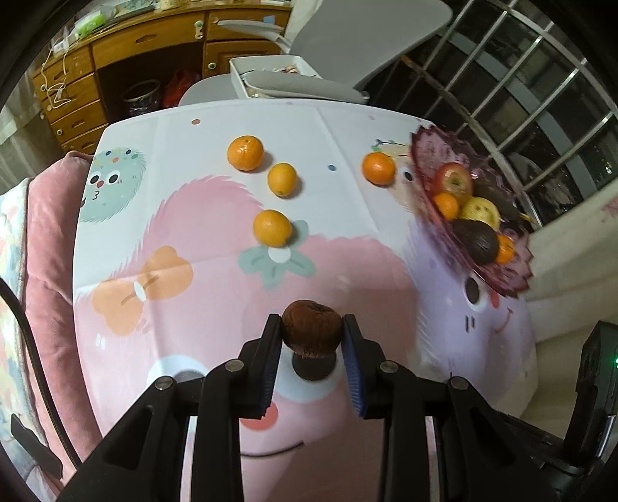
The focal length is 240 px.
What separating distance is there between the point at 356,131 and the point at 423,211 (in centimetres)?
16.3

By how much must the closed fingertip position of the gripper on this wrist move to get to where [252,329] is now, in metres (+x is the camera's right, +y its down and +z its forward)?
(-0.047, 0.022, 0.064)

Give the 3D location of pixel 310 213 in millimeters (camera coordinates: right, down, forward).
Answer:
(3, -52, 250)

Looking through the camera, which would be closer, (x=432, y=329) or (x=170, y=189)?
(x=170, y=189)

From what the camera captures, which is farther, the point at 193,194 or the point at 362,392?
the point at 193,194

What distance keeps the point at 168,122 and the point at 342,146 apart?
0.252 metres

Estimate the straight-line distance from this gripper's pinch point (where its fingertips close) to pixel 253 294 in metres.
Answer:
0.089

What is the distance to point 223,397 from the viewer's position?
0.063 meters

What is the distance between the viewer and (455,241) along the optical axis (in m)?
0.201

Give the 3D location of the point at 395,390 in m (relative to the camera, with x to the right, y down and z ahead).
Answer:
(0.029, 0.042, 0.065)

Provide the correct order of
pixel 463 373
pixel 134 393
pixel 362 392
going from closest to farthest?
pixel 362 392
pixel 134 393
pixel 463 373

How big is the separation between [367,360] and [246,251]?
16.3 cm

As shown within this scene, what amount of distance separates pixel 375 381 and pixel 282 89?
0.393 m

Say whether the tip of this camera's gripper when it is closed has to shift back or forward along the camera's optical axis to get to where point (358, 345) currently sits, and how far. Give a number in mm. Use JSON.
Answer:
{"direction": "back", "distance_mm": 38}

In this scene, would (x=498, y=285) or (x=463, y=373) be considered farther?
(x=463, y=373)

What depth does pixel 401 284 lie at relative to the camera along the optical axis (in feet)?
0.816

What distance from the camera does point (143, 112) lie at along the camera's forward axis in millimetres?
866

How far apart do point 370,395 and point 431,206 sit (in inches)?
8.02

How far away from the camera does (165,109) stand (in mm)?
257

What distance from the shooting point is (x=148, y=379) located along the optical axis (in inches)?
6.02

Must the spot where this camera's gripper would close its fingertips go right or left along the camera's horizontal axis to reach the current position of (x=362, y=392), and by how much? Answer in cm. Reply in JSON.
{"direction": "right", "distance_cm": 1.9}

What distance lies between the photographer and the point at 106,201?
0.192m

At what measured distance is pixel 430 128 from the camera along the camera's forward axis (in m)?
0.281

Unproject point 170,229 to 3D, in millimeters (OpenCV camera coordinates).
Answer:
(-133, -32, 204)

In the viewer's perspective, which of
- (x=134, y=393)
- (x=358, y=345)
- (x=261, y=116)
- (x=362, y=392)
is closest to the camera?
(x=362, y=392)

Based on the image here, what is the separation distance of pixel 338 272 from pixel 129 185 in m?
0.255

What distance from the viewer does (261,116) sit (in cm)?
29.0
